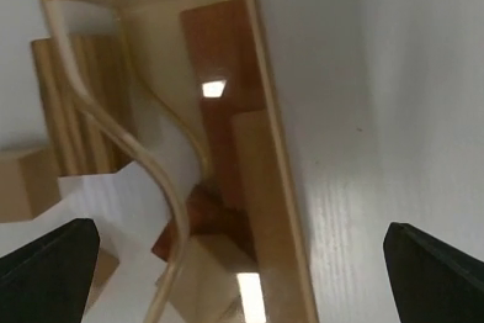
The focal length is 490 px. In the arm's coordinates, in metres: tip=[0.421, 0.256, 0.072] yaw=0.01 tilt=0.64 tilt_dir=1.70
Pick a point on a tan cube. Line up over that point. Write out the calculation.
Tan cube: pixel (10, 183)
Going straight down, the gripper lands at: (253, 175)
Error right in the picture ≈ -0.109 m
Error up in the picture ≈ 0.000 m
Picture right, in the arm's axes = (cos(yaw), sin(yaw)) = (cos(0.01), sin(0.01)) = (1.000, 0.010)
Picture up, in the arm's axes = (-sin(yaw), cos(yaw)) = (-0.010, 1.000)
Move = error right * picture right + error up * picture up = -0.109 * (1.000, 0.010) + 0.000 * (-0.010, 1.000) = (-0.109, -0.001) m
Goal = tip + move = (0.421, 0.256) + (-0.109, -0.001) = (0.312, 0.255) m
Distance to move = sqrt((-0.109)^2 + (-0.001)^2) = 0.109 m
Lined up before the move (within 0.02 m)? 0.109 >= 0.02, so no
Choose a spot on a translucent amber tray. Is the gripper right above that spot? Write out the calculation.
Translucent amber tray: pixel (200, 64)
Going straight down, the gripper lands at: (253, 175)
Error right in the picture ≈ -0.022 m
Error up in the picture ≈ 0.052 m
Picture right, in the arm's axes = (cos(yaw), sin(yaw)) = (cos(0.01), sin(0.01)) = (1.000, 0.010)
Picture up, in the arm's axes = (-sin(yaw), cos(yaw)) = (-0.010, 1.000)
Move = error right * picture right + error up * picture up = -0.022 * (1.000, 0.010) + 0.052 * (-0.010, 1.000) = (-0.023, 0.052) m
Goal = tip + move = (0.421, 0.256) + (-0.023, 0.052) = (0.398, 0.308) m
Distance to move = sqrt((-0.023)^2 + 0.052^2) = 0.057 m
Lined up (within 0.02 m)? 0.057 >= 0.02, so no
